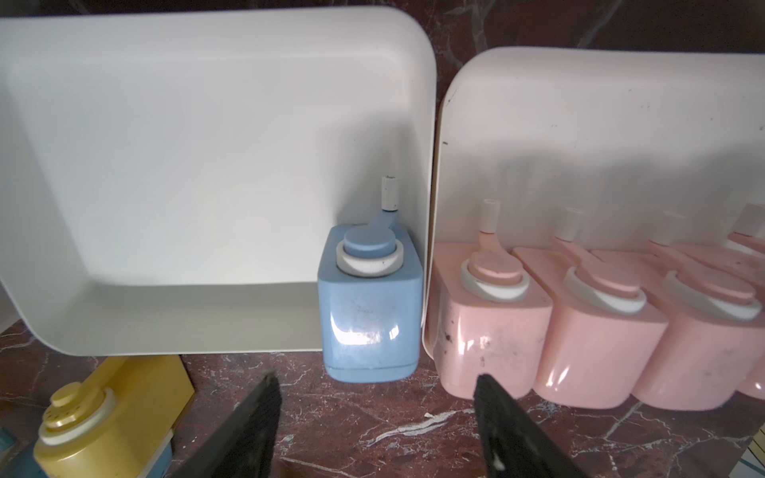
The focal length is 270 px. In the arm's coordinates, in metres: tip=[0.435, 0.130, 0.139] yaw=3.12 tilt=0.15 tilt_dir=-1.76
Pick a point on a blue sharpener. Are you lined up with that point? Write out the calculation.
Blue sharpener: at (369, 318)
Going straight down, the gripper lands at: (376, 318)
Gap right in the image ≈ -0.003 m
Gap up in the image ≈ 0.000 m
Image right, in the arm's axes = (cos(yaw), sin(yaw)) = (cos(3.12), sin(3.12)) = (-1.000, 0.022)
Image up, in the arm's axes = (-sin(yaw), cos(yaw)) = (-0.022, -1.000)
Move = gap right × image right + gap up × image up = -0.003 × (-1.000, 0.022) + 0.000 × (-0.022, -1.000) = (0.003, 0.000) m
Goal = tip + move = (0.435, 0.130) + (0.003, 0.000) = (0.438, 0.130) m
Distance to move = √(0.003² + 0.000²) = 0.003 m
Lined up (within 0.02 m)? 0.003 < 0.02, so yes
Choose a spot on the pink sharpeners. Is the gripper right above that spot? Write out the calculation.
Pink sharpeners: at (489, 322)
Going straight down, the gripper lands at: (376, 318)
Gap right in the image ≈ 0.058 m
Gap up in the image ≈ -0.004 m
Image right, in the arm's axes = (cos(yaw), sin(yaw)) = (cos(3.12), sin(3.12)) = (-1.000, 0.022)
Image up, in the arm's axes = (-sin(yaw), cos(yaw)) = (-0.022, -1.000)
Move = gap right × image right + gap up × image up = 0.058 × (-1.000, 0.022) + (-0.004) × (-0.022, -1.000) = (-0.058, 0.005) m
Goal = tip + move = (0.435, 0.130) + (-0.058, 0.005) = (0.377, 0.135) m
Distance to move = √((-0.058)² + 0.005²) = 0.058 m
Lined up (within 0.02 m)? 0.058 ≥ 0.02, so no
